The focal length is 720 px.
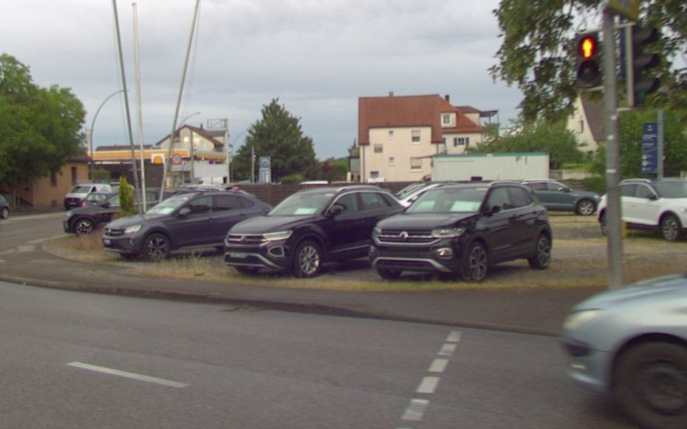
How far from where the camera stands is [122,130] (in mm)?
19138

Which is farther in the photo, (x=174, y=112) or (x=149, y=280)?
(x=174, y=112)

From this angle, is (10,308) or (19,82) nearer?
(10,308)

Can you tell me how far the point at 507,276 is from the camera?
12.3 meters

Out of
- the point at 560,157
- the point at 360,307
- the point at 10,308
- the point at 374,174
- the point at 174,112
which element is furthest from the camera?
the point at 374,174

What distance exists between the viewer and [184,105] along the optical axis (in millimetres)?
20067

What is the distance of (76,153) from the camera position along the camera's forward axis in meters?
49.2

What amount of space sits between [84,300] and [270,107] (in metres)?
57.8

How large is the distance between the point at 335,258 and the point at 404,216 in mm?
1690

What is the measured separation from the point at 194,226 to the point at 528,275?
24.6 ft

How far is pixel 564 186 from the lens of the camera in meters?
31.9

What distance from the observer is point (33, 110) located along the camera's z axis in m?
45.5

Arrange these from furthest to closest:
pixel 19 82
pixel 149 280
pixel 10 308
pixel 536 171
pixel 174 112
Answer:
pixel 19 82 → pixel 536 171 → pixel 174 112 → pixel 149 280 → pixel 10 308

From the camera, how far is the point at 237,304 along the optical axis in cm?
1035

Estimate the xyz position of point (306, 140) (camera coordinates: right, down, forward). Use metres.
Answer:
(-3.61, -6.82, 68.20)

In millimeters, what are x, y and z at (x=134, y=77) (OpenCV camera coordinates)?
(-6282, -4017, 21031)

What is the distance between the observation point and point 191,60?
20.1 metres

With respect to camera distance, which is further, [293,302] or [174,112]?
[174,112]

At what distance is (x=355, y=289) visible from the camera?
10.9 metres

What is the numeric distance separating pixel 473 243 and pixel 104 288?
6097 millimetres

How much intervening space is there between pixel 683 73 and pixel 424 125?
67.2 metres

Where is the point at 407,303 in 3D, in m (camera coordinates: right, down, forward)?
(0.81, 1.12, 9.53)

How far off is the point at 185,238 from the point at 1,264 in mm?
4794
